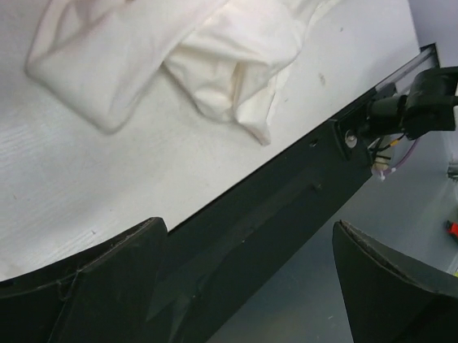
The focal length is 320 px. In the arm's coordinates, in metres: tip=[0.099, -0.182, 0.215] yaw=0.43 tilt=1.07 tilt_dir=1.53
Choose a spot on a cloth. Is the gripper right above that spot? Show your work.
Cloth: at (226, 45)
Where the gripper would land: (122, 209)
Error right in the image ≈ 0.066 m
Error up in the image ≈ 0.151 m
Image right, in the arm's axes = (cos(yaw), sin(yaw)) = (cos(0.43), sin(0.43)) = (0.909, 0.417)
Image up, in the arm's axes = (-sin(yaw), cos(yaw)) = (-0.417, 0.909)
Move = error right · image right + error up · image up = 0.066 · (0.909, 0.417) + 0.151 · (-0.417, 0.909) = (-0.003, 0.165) m
New position = tip + move = (0.099, -0.182) + (-0.003, 0.165) = (0.096, -0.017) m
Length of the move = √((-0.003)² + 0.165²) = 0.165 m
Lined up (within 0.02 m)? 0.165 ≥ 0.02, so no
